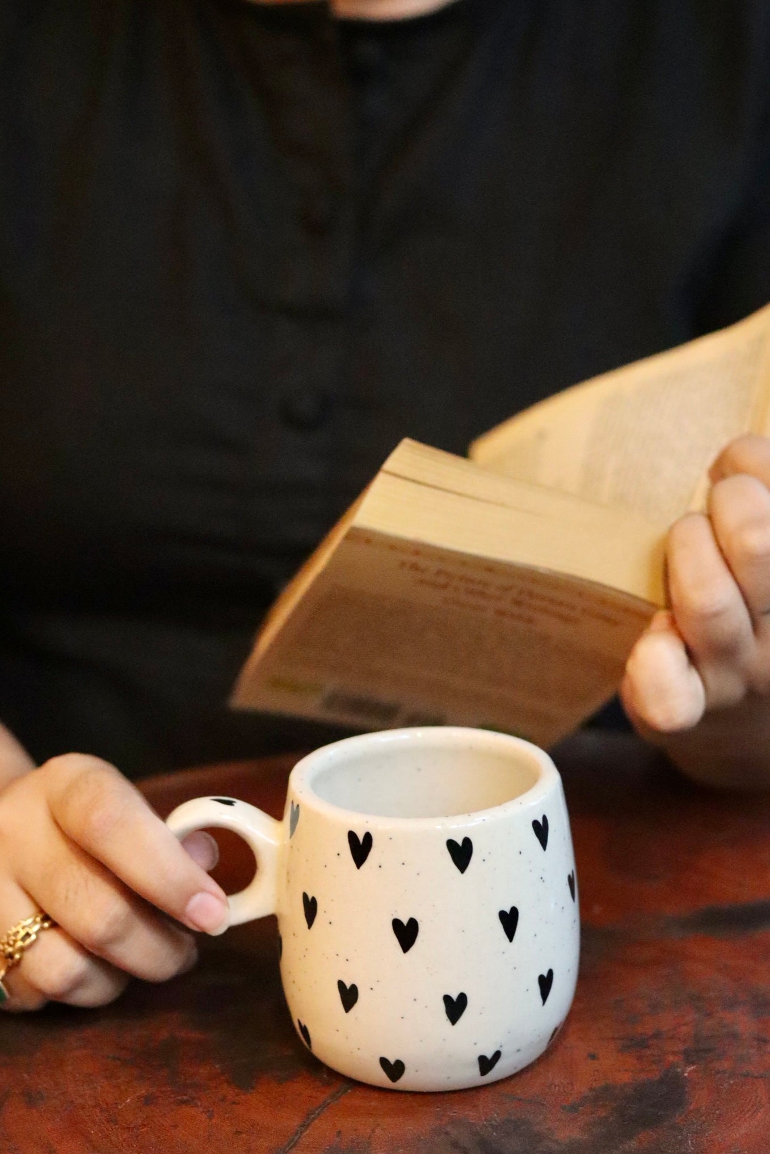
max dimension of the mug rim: 0.080 metres
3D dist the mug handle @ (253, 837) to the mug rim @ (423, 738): 0.067 metres
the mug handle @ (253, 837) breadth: 0.030 metres
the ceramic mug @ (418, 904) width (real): 0.089 metres
